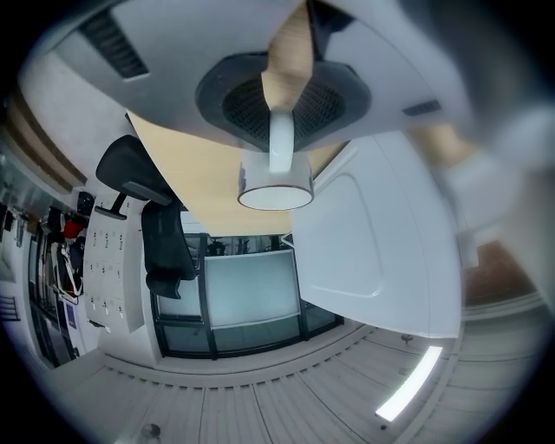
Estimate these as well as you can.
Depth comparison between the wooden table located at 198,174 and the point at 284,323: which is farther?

the point at 284,323

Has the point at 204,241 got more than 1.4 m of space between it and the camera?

yes

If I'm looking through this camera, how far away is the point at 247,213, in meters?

0.50 m

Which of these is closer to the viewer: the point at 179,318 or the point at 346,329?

the point at 179,318

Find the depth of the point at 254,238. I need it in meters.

2.57 m

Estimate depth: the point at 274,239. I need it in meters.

2.70 m

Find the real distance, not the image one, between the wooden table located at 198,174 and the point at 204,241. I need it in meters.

2.39 m

